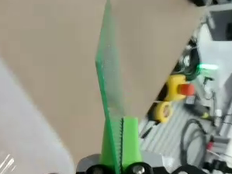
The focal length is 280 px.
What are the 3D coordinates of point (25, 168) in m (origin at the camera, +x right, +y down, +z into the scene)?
(-0.127, 0.119, 0.378)

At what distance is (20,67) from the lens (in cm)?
36.5

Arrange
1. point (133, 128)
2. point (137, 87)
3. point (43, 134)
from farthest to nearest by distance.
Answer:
1. point (137, 87)
2. point (43, 134)
3. point (133, 128)

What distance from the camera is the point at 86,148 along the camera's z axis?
464 millimetres

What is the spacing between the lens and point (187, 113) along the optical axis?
100.9 cm

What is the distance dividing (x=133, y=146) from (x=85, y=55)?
339mm

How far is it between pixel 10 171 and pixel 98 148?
17.1 centimetres

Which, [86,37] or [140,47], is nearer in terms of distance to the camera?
[86,37]

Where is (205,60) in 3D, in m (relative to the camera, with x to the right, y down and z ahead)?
(0.326, -0.090, 0.989)

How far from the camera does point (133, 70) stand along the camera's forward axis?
54.8 cm

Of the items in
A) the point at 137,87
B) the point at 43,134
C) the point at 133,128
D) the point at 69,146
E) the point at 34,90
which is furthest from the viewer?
the point at 137,87

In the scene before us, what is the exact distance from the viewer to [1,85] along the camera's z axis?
25.3cm

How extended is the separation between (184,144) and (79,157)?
2.141 feet

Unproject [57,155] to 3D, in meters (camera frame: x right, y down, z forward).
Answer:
(-0.064, 0.076, 0.303)

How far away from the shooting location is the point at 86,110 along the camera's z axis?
0.462m

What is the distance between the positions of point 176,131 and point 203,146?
10.24 inches

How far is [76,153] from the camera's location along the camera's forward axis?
1.474ft

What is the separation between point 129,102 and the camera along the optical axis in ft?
1.783

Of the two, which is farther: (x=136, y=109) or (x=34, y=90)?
(x=136, y=109)

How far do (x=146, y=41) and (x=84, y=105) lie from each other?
0.210 metres

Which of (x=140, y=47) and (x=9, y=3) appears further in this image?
(x=140, y=47)

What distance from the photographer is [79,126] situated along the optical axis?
452 mm

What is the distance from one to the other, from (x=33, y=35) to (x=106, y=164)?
0.304 meters
